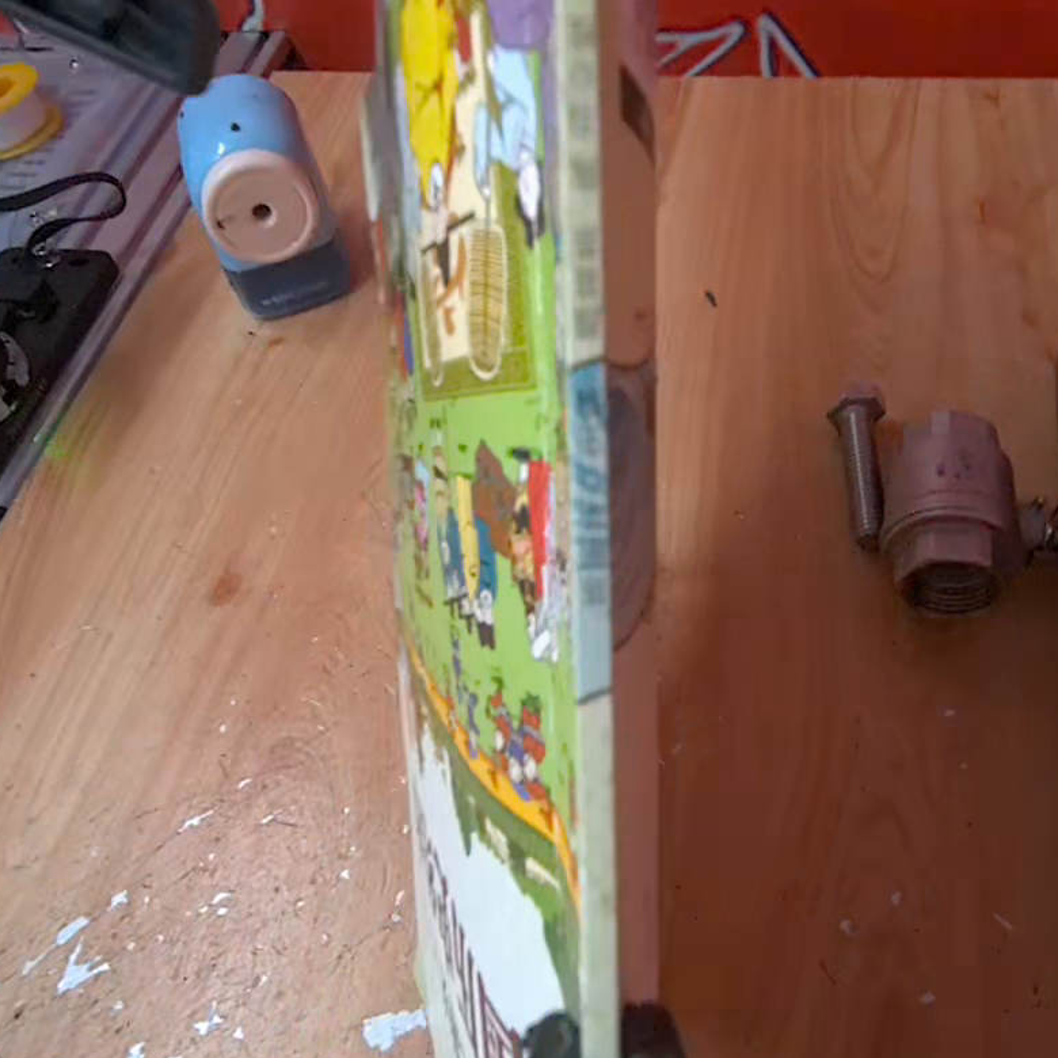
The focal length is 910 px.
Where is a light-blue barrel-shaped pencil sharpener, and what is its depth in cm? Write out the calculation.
Pixel: (247, 160)
Edges: (200, 216), (320, 172)
Apparent span = √((320 - 200)² + (216 - 172)²) = 128 px
Real span ≈ 5.4 cm
Depth = focal length · real span / apparent span = 910 · 5.4 / 128 = 38.4 cm
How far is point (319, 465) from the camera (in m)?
0.400
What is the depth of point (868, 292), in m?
0.425
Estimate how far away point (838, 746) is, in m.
0.311
